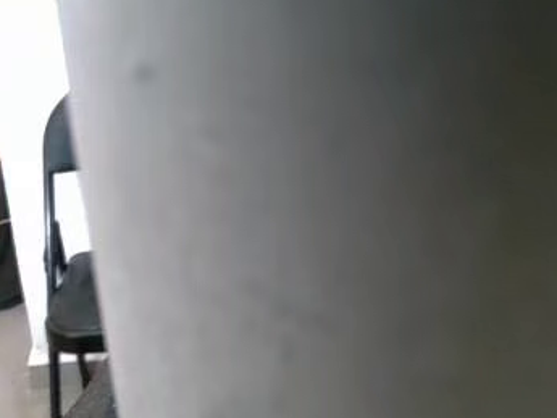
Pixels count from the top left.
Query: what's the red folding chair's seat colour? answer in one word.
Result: black
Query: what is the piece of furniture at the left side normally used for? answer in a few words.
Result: sitting on
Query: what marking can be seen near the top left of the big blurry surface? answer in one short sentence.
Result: there's a small, faint dark smudge on it.
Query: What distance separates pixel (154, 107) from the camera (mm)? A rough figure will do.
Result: about 52 mm
